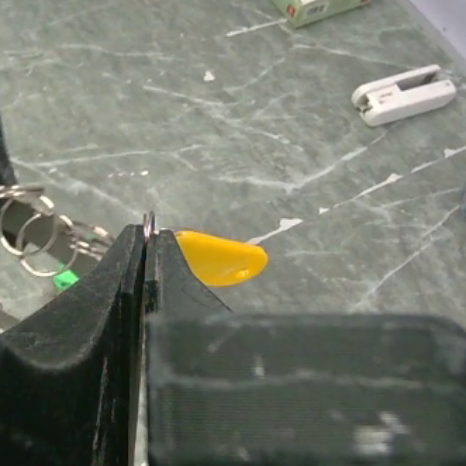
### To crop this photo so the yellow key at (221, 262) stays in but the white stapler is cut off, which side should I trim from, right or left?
Right

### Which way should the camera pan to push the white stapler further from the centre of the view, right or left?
Left

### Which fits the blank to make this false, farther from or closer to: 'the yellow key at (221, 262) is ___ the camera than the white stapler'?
Farther from

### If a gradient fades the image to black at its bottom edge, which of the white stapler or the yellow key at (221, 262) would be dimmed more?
The yellow key

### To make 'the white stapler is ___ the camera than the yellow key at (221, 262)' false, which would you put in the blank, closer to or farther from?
Closer to

